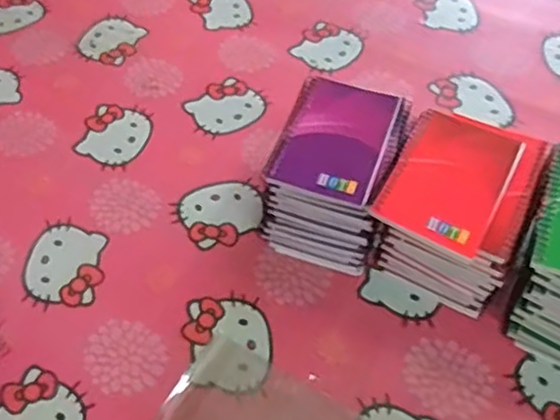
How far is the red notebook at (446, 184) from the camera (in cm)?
51.8
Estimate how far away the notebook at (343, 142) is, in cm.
55.3
